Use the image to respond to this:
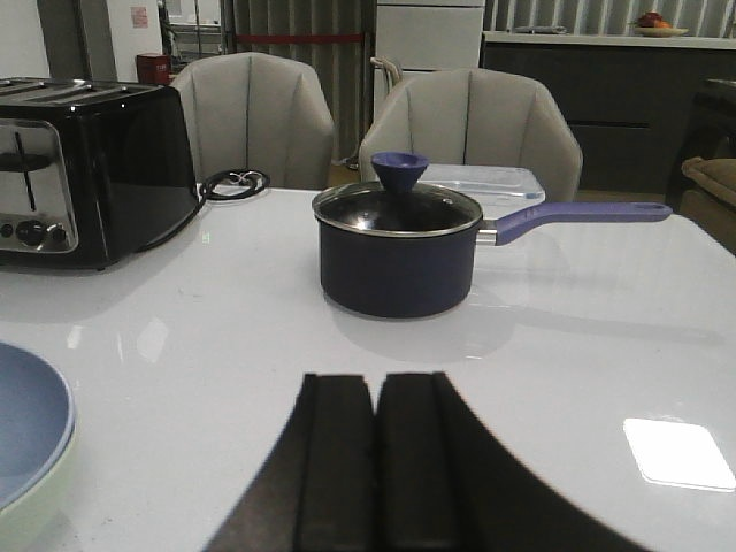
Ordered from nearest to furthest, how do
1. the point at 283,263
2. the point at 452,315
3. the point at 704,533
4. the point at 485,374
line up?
the point at 704,533
the point at 485,374
the point at 452,315
the point at 283,263

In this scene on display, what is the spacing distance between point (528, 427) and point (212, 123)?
4.496ft

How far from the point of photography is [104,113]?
0.591 m

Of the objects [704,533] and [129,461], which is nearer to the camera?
[704,533]

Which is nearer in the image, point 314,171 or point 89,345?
point 89,345

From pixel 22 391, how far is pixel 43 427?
0.089 ft

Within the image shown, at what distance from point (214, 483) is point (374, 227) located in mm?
258

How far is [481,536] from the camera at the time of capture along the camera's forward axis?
0.237ft

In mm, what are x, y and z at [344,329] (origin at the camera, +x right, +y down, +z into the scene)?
(-19, 62, 527)

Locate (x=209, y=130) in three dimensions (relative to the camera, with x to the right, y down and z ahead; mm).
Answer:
(-425, -364, 1565)

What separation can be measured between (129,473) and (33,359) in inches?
3.58

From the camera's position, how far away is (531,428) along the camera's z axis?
0.404m

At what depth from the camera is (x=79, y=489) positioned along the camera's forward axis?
0.344 metres

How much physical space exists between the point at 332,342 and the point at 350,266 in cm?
7.3

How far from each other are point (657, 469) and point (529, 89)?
109.5 cm

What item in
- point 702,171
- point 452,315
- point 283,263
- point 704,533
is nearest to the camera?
point 704,533

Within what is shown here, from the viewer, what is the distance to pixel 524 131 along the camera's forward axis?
51.17 inches

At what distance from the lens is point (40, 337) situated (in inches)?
19.78

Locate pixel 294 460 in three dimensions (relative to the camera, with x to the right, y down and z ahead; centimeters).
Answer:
(-1.1, 3.1, 8.8)

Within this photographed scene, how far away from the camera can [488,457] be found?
88 mm

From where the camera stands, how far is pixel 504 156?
1.322 metres

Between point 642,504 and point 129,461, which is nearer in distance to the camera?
point 642,504

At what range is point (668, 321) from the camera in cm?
55.4
